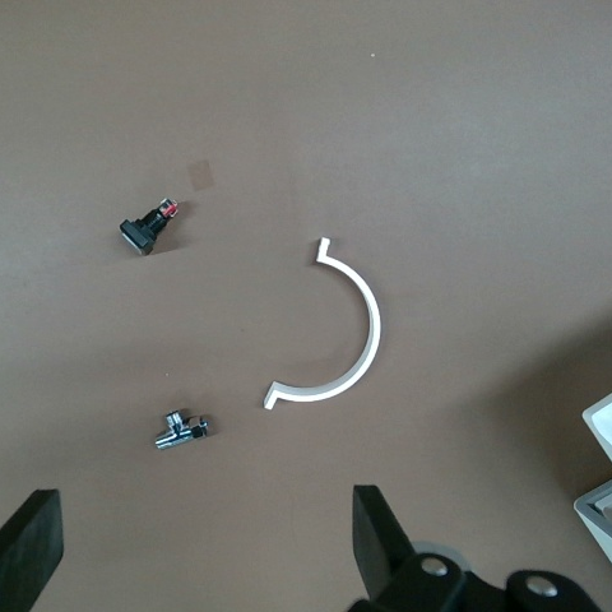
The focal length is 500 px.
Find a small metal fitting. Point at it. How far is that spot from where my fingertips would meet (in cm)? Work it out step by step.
Where the fingertips would meet: pixel (210, 498), depth ≈ 16.4 cm
Small metal fitting: pixel (181, 432), depth ≈ 54.6 cm
Forward = object depth − fingertip depth = 54.6 − 16.4 = 38.2 cm
Right of the fingertips ≈ -5.5 cm
Down from the fingertips ≈ 7.2 cm
Distance = √(forward² + right² + down²) = √(38.2² + (-5.5)² + 7.2²) = 39.3 cm
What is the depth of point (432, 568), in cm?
10.2
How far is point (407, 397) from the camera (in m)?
0.540
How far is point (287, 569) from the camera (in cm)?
57.2
